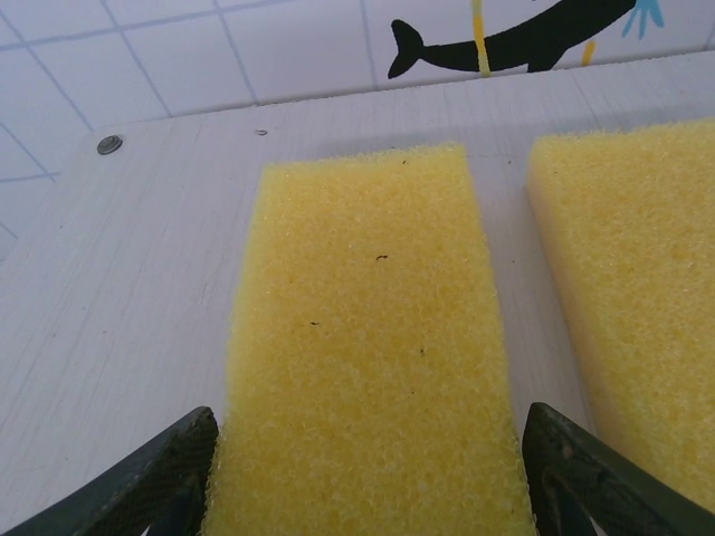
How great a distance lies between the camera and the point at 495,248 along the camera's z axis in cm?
14.0

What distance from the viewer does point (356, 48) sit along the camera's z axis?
0.875ft

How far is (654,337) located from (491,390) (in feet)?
0.13

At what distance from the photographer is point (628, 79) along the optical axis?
182 millimetres

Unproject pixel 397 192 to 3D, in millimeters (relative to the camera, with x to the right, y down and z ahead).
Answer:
(10, -22, 129)

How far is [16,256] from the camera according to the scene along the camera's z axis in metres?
0.17

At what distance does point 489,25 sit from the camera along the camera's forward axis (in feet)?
0.84

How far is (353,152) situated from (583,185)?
3.56 inches

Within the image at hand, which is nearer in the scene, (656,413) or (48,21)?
(656,413)

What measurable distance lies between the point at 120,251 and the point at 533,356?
0.15m

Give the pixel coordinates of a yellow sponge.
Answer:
[369, 290]

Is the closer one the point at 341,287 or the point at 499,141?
the point at 341,287

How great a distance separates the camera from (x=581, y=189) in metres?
0.12

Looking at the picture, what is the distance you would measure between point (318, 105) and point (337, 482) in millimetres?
170

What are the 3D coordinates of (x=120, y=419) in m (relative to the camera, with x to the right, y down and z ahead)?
(-0.068, 0.043, 0.123)

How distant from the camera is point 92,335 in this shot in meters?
0.14

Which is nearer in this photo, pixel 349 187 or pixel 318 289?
pixel 318 289

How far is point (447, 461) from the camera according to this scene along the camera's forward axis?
0.267 ft
